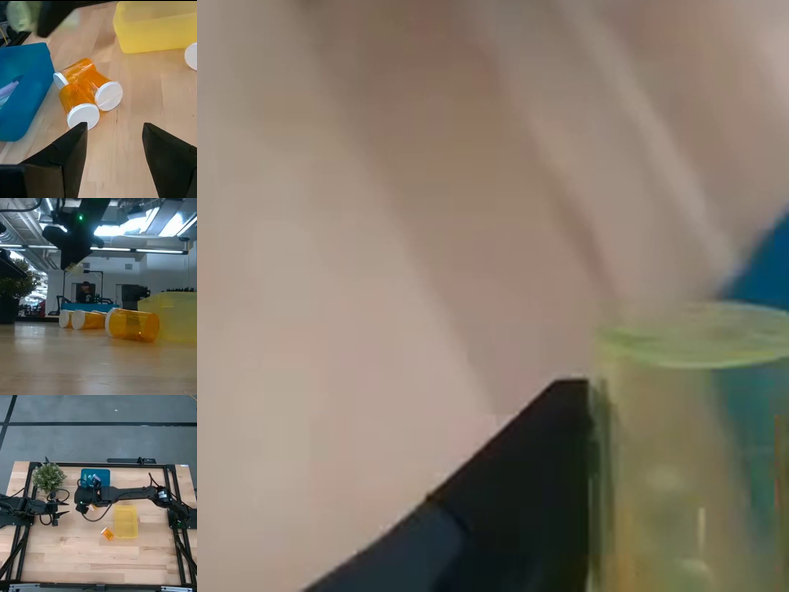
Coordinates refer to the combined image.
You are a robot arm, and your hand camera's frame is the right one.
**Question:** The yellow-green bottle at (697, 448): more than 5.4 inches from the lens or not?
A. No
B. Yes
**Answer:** A

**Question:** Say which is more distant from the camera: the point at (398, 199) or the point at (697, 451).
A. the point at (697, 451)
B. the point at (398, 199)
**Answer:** B

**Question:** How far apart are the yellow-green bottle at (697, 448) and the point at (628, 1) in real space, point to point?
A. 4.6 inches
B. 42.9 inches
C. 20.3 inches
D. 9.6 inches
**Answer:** D

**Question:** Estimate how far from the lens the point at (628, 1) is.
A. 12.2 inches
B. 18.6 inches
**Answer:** A

